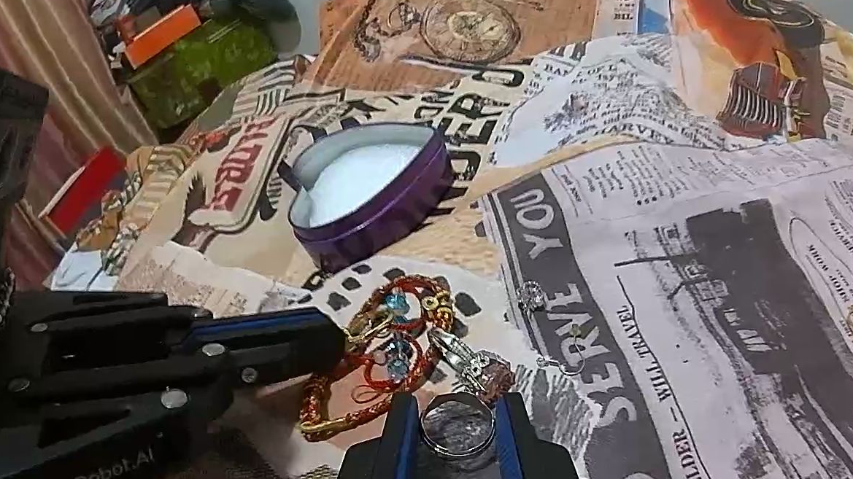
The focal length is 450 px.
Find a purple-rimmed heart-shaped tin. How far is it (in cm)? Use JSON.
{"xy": [352, 238], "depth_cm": 23.4}
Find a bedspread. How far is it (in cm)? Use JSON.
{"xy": [668, 145], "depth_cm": 21.4}
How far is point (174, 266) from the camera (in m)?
0.277
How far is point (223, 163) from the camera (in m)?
0.343
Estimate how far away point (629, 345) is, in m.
0.147
